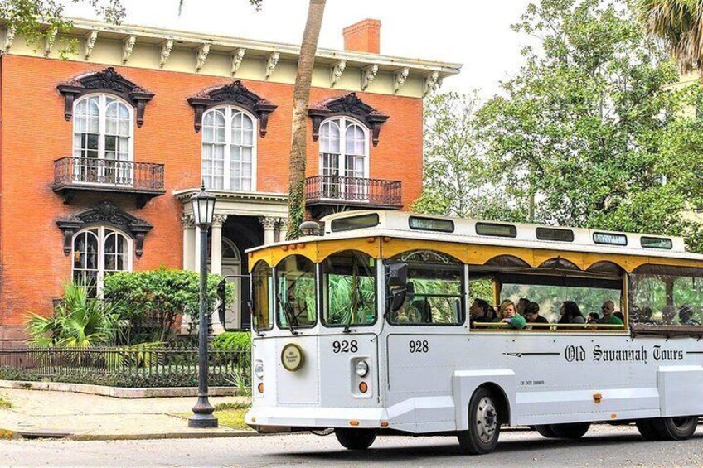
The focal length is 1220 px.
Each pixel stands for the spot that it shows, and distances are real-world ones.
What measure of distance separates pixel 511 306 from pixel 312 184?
78.3 ft

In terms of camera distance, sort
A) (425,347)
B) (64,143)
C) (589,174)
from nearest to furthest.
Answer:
(425,347) → (589,174) → (64,143)

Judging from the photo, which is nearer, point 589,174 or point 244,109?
point 589,174

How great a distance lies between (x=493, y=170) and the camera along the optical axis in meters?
31.8

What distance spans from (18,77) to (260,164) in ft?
26.7

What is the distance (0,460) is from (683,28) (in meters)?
17.5

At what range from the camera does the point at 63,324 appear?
32094mm

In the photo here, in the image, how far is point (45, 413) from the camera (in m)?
21.0

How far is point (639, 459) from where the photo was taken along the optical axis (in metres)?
14.8

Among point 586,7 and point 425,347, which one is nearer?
point 425,347

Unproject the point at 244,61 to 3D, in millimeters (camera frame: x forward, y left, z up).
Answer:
(39344, 3445, 5576)

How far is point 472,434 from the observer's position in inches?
585

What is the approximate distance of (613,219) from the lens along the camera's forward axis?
29172mm

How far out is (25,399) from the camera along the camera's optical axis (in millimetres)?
23703

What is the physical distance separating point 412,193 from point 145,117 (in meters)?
9.76

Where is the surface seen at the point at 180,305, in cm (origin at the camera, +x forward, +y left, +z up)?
(3506, 493, -205)

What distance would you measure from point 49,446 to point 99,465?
3.28m

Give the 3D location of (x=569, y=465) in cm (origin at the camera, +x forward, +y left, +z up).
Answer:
(1393, -249, -265)

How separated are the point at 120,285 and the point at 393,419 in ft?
71.0

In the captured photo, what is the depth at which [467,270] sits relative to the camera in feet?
50.2

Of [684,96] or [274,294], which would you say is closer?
[274,294]

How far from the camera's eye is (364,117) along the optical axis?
1629 inches

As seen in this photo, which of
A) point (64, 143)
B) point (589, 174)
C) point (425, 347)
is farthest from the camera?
point (64, 143)
